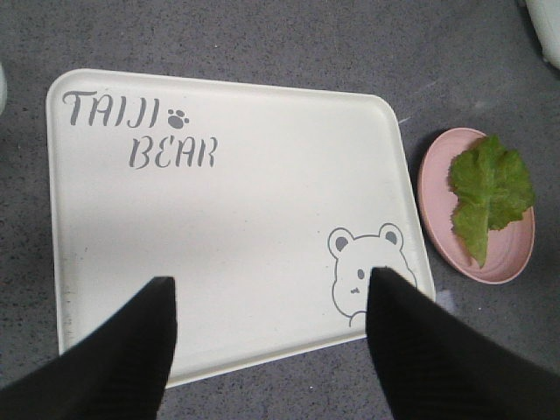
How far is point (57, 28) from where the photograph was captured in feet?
1.22

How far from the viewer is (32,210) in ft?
1.08

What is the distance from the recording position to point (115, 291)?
13.46 inches

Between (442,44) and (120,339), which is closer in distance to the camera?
(120,339)

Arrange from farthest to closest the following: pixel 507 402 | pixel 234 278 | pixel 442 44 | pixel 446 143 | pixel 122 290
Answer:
pixel 442 44, pixel 446 143, pixel 234 278, pixel 122 290, pixel 507 402

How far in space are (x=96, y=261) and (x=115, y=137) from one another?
0.10 meters

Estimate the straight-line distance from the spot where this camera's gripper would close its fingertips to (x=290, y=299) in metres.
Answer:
0.30

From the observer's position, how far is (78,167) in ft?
1.15

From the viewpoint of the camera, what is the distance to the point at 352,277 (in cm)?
44.7

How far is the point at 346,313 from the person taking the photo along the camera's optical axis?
0.43 metres

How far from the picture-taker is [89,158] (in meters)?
0.36

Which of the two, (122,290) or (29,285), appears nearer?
(29,285)

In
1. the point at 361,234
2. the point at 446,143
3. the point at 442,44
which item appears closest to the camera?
the point at 361,234

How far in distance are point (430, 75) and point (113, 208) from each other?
17.61 inches

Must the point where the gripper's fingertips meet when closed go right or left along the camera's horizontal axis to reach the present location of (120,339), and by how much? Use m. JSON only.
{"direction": "left", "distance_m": 0.029}

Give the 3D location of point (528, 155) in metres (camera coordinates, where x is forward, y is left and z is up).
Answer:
(0.642, -0.384, 0.053)

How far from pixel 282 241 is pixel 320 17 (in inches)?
10.97

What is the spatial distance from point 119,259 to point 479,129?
506 mm

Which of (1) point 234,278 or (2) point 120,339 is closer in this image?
(2) point 120,339

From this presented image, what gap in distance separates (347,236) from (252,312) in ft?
0.44

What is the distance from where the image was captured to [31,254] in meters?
0.32

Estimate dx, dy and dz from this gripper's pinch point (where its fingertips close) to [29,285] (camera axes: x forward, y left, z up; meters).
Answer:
(0.197, 0.174, -0.039)

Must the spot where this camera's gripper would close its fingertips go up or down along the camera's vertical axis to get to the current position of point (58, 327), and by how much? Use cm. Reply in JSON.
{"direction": "down", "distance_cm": 6.9}

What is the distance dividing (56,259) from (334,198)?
10.61 inches

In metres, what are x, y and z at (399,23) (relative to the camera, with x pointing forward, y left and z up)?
(0.583, -0.176, 0.225)

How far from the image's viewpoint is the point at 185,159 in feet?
1.29

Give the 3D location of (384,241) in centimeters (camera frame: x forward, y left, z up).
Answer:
(47.8, -12.9, -5.5)
